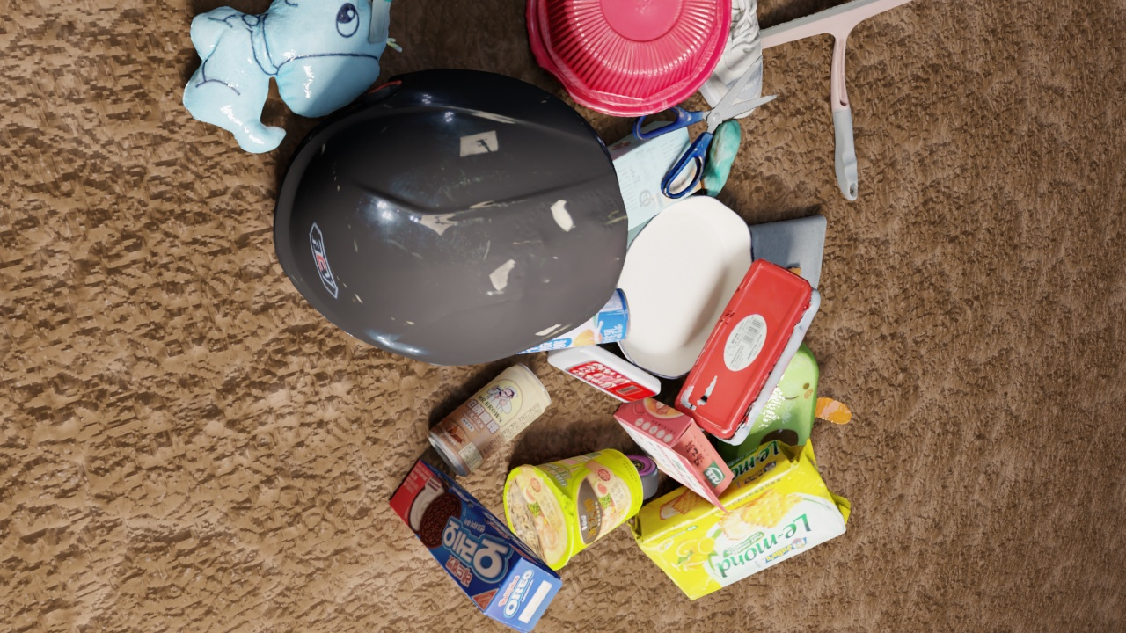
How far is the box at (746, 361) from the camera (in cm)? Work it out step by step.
Endpoints: (795, 273), (704, 430)
Real span ≈ 20.8 cm
Span in pixels = √((795 − 704)² + (430 − 273)²) = 181 px
Focal length ≈ 810 px
Depth = focal length × real span ÷ span in pixels = 810 × 20.8 ÷ 181 = 93.1 cm
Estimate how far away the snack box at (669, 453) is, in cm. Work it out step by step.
Endpoints: (625, 403), (723, 509)
Real span ≈ 16.4 cm
Span in pixels = √((723 − 625)² + (509 − 403)²) = 144 px
Depth = focal length × real span ÷ span in pixels = 810 × 16.4 ÷ 144 = 92.2 cm
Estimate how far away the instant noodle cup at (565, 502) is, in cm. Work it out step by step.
Endpoints: (515, 534), (625, 455)
Real span ≈ 14.6 cm
Span in pixels = √((625 − 515)² + (534 − 455)²) = 135 px
Depth = focal length × real span ÷ span in pixels = 810 × 14.6 ÷ 135 = 87.6 cm
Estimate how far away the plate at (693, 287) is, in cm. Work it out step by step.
Endpoints: (720, 202), (629, 360)
Real span ≈ 20.4 cm
Span in pixels = √((720 − 629)² + (360 − 202)²) = 182 px
Depth = focal length × real span ÷ span in pixels = 810 × 20.4 ÷ 182 = 90.8 cm
